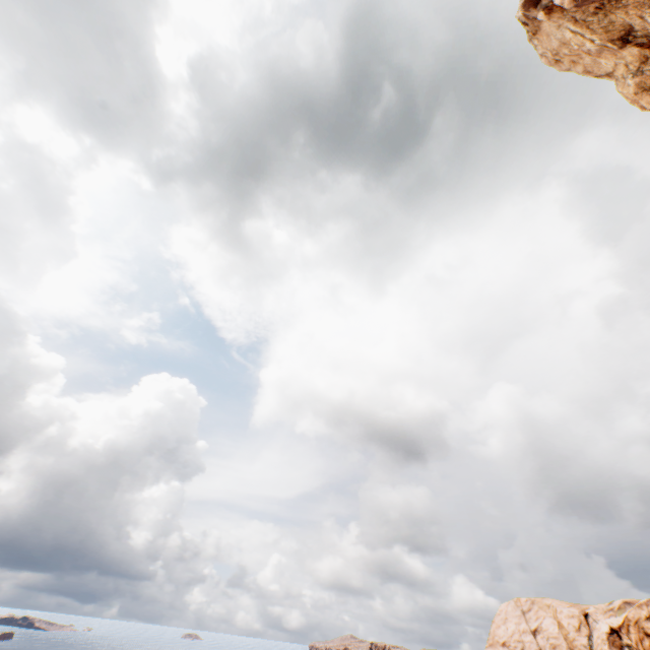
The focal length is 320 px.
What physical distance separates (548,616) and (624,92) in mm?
97470

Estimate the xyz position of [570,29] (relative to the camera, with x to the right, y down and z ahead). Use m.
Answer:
(11.50, -13.83, 15.23)

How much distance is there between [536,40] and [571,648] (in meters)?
96.1

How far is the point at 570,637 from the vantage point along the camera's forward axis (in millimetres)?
63094

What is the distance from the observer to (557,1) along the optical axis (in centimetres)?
826

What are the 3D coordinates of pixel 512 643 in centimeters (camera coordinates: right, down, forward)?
(4090, 6950, 7094)

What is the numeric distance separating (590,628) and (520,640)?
16262 millimetres

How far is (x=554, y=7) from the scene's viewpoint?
14.4 m

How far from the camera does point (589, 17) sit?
1385 centimetres

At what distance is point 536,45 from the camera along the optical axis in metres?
18.5

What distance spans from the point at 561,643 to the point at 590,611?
877cm

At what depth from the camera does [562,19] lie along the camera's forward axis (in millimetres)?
14727

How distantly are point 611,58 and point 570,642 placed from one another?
309ft

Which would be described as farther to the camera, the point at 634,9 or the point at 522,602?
the point at 522,602

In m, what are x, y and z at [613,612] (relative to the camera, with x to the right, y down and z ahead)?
(52.57, 52.38, 59.12)

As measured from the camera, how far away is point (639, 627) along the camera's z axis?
45469 millimetres

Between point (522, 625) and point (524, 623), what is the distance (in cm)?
64

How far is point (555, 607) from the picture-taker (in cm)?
6844

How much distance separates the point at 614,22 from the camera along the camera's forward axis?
13406mm
